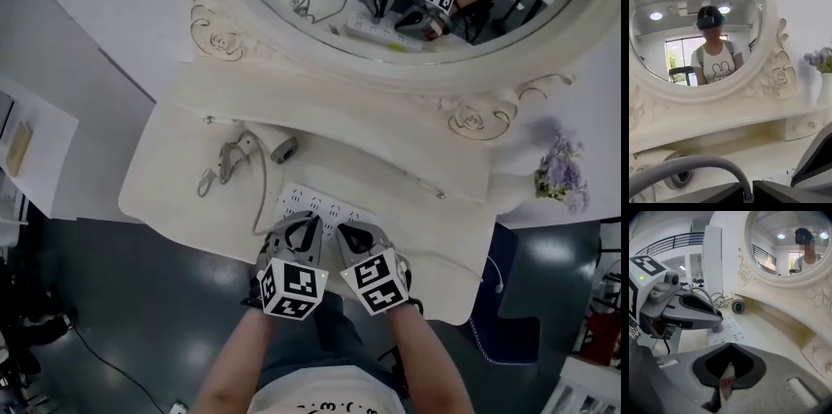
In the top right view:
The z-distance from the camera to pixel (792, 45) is 389 mm.
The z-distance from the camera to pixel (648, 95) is 296 mm.
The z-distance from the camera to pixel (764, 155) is 233 mm.
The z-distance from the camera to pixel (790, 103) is 389 mm.
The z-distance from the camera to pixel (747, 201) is 78 mm.
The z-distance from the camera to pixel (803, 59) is 416 mm.
